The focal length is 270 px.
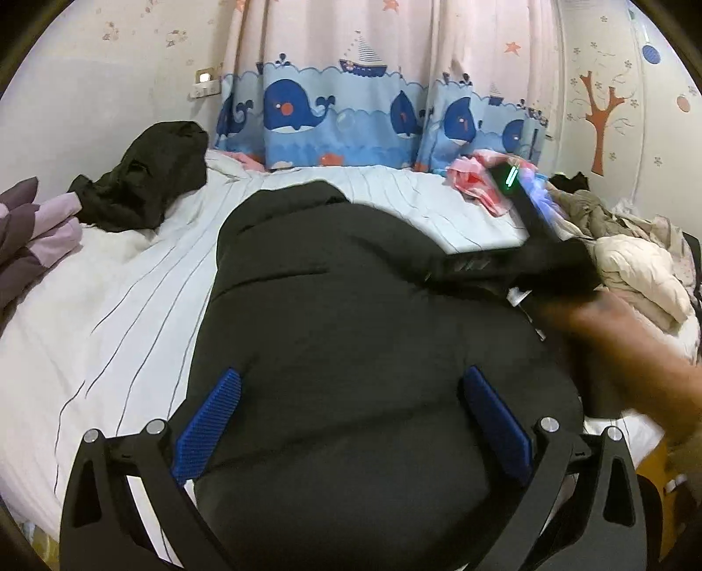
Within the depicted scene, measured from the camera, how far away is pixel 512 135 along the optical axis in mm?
996

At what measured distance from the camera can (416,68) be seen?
0.83m

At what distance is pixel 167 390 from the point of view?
0.21 meters

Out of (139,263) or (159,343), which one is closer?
(159,343)

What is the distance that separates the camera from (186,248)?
0.48 metres

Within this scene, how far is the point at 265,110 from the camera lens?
32.12 inches

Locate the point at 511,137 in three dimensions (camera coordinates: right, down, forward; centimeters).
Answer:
(78.9, -76.4, 100.1)

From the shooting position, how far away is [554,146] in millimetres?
1096

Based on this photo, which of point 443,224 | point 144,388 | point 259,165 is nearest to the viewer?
point 144,388

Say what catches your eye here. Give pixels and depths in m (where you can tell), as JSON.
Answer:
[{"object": "crumpled black garment", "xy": [145, 189], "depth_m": 0.464}, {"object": "whale-print curtain", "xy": [351, 110], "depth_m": 0.885}, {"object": "large black padded jacket", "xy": [351, 299]}]

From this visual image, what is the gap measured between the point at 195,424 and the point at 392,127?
1.16 meters

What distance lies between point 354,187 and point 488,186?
1.464 ft

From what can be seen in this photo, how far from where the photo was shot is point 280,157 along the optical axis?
36.45 inches

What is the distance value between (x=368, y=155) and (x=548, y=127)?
1126 millimetres

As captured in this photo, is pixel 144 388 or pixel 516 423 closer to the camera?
pixel 516 423

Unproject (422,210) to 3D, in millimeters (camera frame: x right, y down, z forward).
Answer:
(196, -225, 702)

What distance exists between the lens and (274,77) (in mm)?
747

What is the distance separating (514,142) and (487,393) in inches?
56.71
